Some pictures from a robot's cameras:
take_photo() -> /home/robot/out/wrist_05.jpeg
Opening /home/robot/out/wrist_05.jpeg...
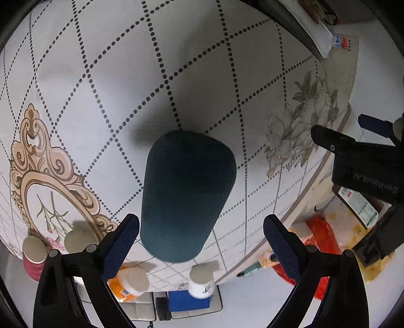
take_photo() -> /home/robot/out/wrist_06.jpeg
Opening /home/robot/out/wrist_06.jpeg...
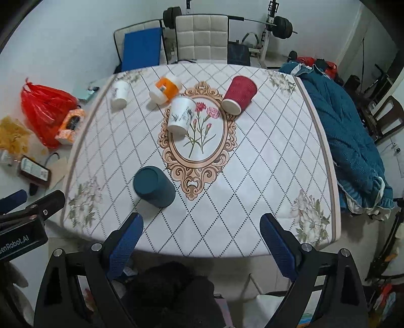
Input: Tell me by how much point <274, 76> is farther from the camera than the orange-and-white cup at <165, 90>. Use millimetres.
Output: About 105 millimetres.
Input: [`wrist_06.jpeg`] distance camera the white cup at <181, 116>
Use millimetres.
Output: About 375 millimetres.
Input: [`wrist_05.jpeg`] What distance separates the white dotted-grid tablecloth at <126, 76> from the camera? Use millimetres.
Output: About 97 millimetres.
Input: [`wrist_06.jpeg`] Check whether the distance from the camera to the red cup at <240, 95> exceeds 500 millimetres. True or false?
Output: False.
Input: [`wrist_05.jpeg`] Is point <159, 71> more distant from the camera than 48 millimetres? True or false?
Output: True.
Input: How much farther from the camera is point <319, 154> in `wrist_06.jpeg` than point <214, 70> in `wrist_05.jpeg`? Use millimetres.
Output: 280 millimetres.
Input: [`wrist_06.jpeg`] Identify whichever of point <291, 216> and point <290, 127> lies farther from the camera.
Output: Point <290, 127>.
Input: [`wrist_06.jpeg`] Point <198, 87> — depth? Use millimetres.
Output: About 489 millimetres.
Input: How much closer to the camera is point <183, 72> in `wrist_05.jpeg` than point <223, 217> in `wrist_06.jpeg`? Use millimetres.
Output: 234 millimetres.
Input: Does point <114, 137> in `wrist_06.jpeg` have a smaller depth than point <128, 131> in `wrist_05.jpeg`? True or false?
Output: False.
